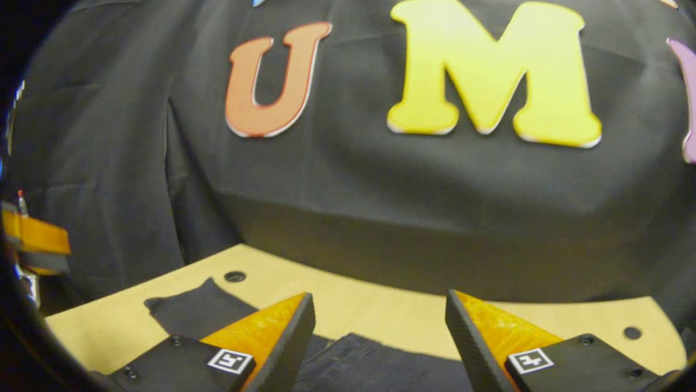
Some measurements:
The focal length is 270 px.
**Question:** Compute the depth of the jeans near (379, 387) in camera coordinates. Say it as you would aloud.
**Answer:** Three hundred thirty-one millimetres

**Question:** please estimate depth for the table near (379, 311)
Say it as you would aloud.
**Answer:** Five hundred eighty-nine millimetres

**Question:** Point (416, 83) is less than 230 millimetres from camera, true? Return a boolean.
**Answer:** False

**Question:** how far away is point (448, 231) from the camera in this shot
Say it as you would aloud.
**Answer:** Five hundred nineteen millimetres

